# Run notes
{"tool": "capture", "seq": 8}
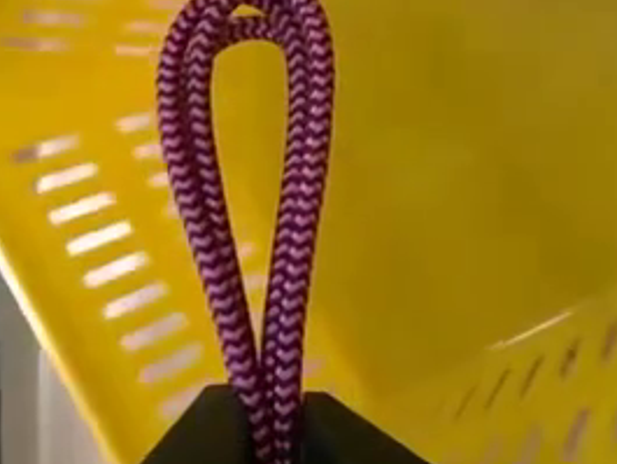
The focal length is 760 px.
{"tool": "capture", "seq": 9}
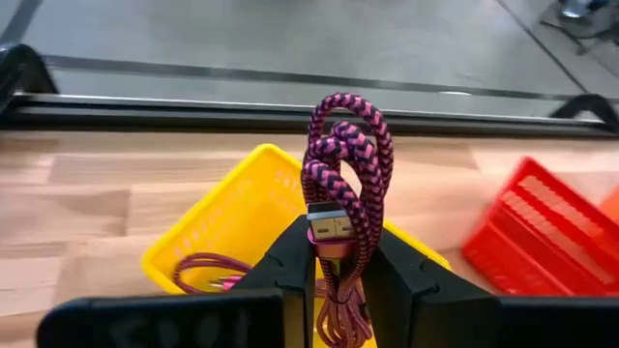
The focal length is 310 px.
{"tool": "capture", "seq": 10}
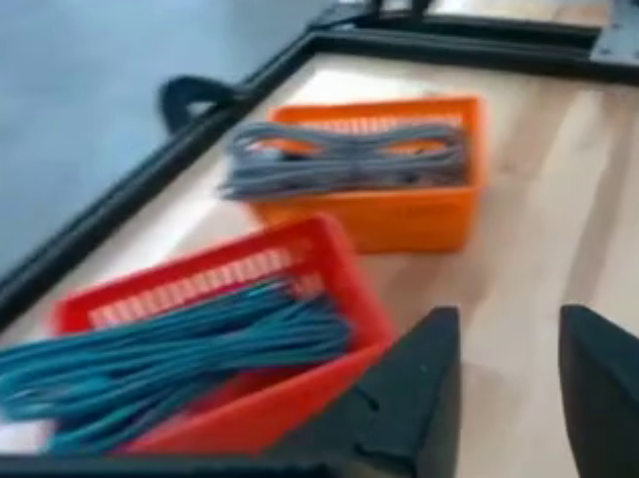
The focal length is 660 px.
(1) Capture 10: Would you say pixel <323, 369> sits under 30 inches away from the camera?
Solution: yes
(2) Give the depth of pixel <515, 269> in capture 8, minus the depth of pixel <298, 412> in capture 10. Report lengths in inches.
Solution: -7.0 inches
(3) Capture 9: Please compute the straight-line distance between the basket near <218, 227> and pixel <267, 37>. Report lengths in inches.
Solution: around 69.8 inches
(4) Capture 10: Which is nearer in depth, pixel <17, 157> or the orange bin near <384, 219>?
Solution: the orange bin near <384, 219>
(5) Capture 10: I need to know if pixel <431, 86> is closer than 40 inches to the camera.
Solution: yes
